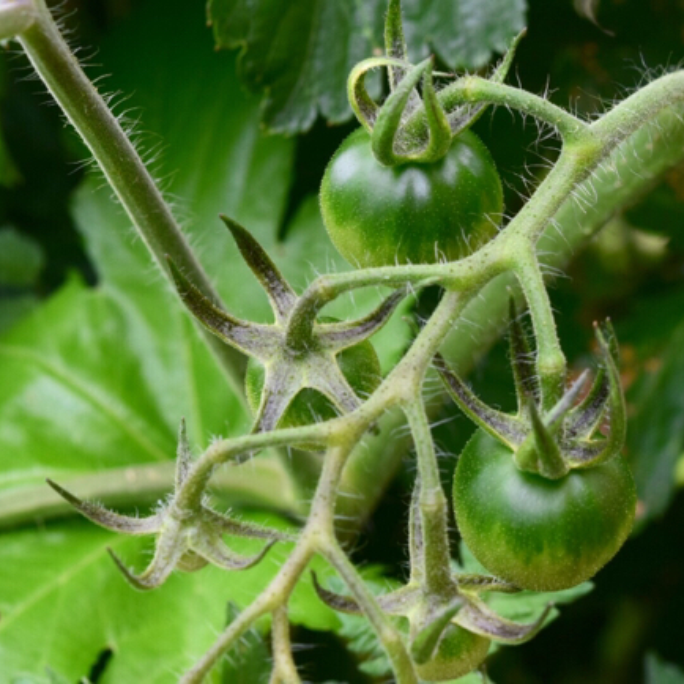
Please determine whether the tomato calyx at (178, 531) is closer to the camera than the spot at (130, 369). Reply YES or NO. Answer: YES
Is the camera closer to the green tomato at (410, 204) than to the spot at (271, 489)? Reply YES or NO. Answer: YES
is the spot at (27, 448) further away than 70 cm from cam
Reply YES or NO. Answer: NO
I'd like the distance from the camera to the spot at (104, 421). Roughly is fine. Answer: 27 cm
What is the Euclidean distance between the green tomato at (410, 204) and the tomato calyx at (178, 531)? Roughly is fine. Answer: 4 cm
